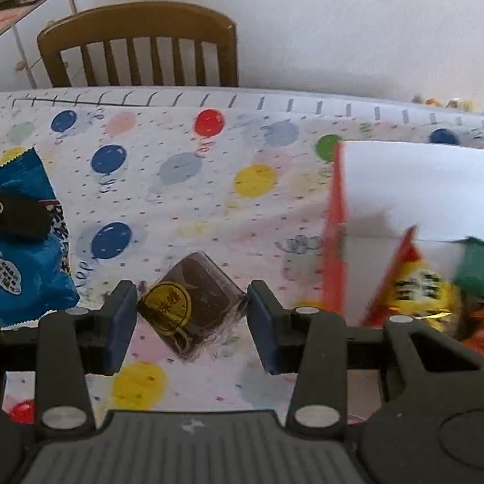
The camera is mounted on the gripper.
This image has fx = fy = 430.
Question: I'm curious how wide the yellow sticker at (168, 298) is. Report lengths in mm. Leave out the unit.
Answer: 14

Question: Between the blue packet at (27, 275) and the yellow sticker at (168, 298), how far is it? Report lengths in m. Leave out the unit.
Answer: 0.088

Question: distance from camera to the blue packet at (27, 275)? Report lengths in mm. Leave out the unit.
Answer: 189

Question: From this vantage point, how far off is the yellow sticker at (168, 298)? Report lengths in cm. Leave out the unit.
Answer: 13.5

